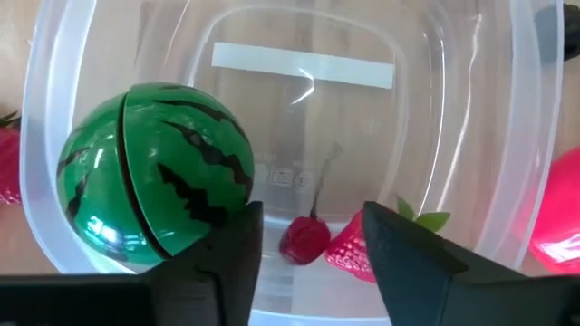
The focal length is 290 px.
Q1. Compute the lateral displacement of the strawberry from the center of the fingertips. Measure in cm. Digits only. Count left as positive.
A1. -1.3

Q2. If I want the fingers aimed exactly at the green watermelon ball, how do I shift them without going forward? Measure in cm. Digits only. Positive means left and down.
A2. 4.7, -2.7

Q3. Ignoring left-right and up-down, how far ahead of the fingers along the gripper's axis is the red cherry? Measure in cm. Digits only.
A3. 1.0

Q4. How should I move — left/right, up/down — so the gripper aims at the red cherry? Measure in cm. Digits only. Positive means left and down.
A4. 0.5, 1.6

Q5. Which way, up or down in the wrist camera picture, should the jaws move so they point straight at the strawberry?
A5. down

